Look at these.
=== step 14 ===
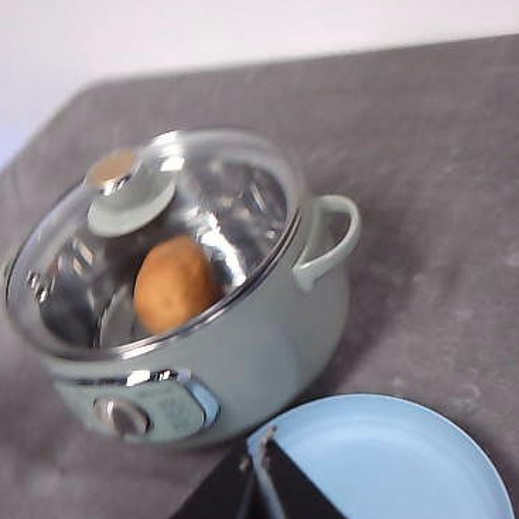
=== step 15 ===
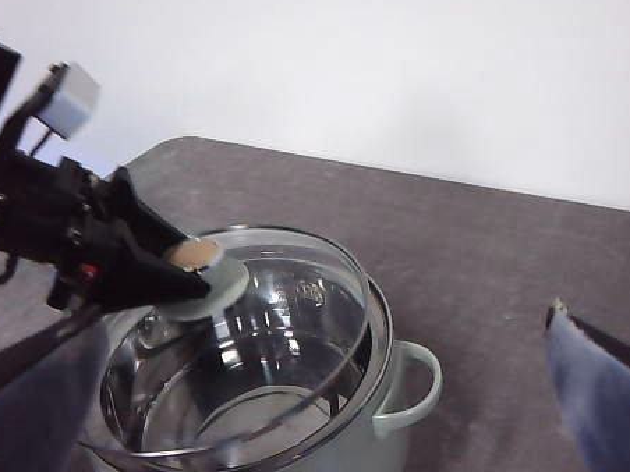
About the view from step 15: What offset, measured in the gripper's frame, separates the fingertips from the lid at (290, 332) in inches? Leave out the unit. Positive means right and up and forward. (-1.2, -9.2, 14.1)
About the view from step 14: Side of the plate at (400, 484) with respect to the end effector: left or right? right
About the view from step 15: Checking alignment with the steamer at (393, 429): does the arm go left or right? right
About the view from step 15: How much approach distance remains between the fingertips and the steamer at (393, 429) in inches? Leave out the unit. 8.6
